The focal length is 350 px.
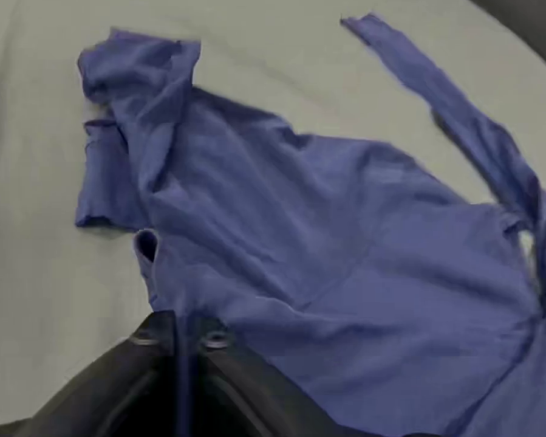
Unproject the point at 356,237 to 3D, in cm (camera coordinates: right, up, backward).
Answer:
(5.3, -1.3, -21.7)

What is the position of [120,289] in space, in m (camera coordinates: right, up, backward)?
(-0.079, -0.040, -0.171)

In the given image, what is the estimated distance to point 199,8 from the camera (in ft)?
1.10

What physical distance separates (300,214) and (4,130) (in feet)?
0.71

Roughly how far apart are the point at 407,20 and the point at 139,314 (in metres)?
0.57

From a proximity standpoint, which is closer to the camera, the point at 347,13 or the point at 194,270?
the point at 194,270

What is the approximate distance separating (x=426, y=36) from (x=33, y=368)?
0.61m

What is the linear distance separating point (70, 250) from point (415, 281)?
207 millimetres

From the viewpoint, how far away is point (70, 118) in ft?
0.70

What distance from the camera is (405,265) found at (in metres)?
0.21

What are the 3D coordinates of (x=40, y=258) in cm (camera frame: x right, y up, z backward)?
(-12.6, -2.7, -16.2)

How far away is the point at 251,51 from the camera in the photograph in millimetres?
313

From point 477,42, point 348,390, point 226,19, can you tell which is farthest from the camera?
point 477,42

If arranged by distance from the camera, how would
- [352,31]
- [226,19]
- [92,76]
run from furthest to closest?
[352,31]
[226,19]
[92,76]

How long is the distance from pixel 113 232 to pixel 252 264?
0.08 m

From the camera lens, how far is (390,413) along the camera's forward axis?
0.574 feet

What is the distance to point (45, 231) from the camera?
0.17 m

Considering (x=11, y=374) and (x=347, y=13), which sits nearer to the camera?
(x=11, y=374)

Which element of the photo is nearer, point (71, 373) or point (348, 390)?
point (71, 373)

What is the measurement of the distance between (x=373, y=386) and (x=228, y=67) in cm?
27.1

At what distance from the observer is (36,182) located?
181 mm

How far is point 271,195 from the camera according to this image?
8.25 inches

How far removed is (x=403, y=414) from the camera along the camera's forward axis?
177 millimetres
